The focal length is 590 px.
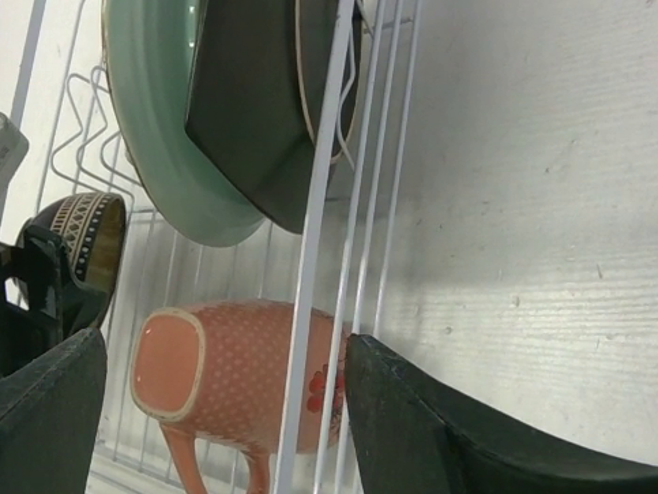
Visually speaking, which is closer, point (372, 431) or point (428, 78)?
point (372, 431)

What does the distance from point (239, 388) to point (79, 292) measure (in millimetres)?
146

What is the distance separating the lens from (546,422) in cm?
29.5

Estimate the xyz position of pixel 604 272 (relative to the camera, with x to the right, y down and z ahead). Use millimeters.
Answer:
(126, 12, 298)

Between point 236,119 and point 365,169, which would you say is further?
point 365,169

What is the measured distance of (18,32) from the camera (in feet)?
2.36

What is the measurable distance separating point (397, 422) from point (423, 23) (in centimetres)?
33.0

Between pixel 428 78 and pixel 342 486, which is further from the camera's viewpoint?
pixel 428 78

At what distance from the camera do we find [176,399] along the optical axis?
248 millimetres

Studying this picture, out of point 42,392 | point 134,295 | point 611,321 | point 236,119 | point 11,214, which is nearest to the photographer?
point 42,392

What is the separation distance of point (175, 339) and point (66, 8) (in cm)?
56.6

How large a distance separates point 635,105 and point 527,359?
13.1 centimetres

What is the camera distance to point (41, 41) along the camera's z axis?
678mm

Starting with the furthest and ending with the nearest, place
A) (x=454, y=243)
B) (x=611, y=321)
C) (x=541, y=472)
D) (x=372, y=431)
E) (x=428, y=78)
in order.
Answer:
(x=428, y=78)
(x=454, y=243)
(x=611, y=321)
(x=372, y=431)
(x=541, y=472)

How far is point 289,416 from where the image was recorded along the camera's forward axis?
245mm

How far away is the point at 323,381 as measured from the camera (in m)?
0.30

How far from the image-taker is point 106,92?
1.855 feet

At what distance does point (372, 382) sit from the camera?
12.2 cm

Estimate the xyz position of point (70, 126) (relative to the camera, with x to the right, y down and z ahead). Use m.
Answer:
(-0.276, -0.130, 0.602)

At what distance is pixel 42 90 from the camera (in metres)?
0.65

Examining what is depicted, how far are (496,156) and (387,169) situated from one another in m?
0.07

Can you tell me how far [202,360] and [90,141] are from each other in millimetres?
404

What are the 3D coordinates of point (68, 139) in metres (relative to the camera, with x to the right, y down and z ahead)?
(-0.261, -0.108, 0.565)
